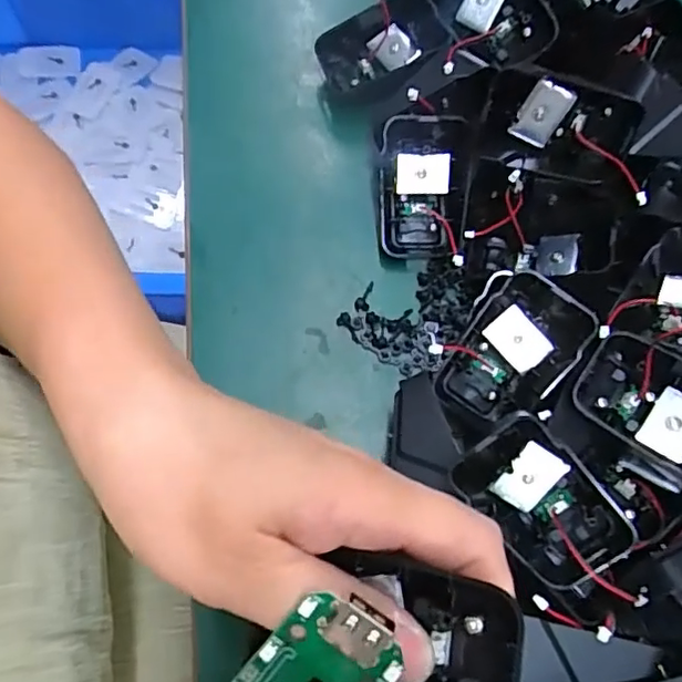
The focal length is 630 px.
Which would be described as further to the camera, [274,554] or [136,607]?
[136,607]

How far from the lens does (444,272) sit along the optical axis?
1.106 feet

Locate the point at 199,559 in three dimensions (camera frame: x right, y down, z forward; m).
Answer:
(-0.033, 0.052, 0.149)

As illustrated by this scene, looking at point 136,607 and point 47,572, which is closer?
point 47,572

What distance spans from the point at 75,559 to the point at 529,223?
0.859ft

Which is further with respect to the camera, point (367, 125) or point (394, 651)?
point (367, 125)

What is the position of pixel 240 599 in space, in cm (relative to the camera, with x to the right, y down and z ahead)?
(-2.4, 6.2, 15.1)

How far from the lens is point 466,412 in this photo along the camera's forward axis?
29.5cm

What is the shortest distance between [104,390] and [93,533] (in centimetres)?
7.6

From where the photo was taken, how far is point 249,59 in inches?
15.21

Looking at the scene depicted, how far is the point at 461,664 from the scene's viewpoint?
165 millimetres

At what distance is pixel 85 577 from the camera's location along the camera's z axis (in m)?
0.204

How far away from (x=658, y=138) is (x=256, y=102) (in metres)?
0.222

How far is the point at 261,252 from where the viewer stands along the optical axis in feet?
1.133

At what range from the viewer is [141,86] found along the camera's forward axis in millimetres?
744

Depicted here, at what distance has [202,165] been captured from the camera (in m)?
0.360

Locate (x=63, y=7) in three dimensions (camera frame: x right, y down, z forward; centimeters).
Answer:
(-31.7, -38.1, 71.8)

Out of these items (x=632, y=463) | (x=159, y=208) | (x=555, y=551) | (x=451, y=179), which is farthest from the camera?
(x=159, y=208)

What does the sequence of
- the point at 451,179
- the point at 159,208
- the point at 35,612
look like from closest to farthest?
the point at 35,612
the point at 451,179
the point at 159,208

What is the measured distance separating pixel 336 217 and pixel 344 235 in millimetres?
12

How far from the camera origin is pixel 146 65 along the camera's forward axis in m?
0.764

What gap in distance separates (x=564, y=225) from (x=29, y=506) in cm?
27.6

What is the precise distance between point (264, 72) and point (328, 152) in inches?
2.82
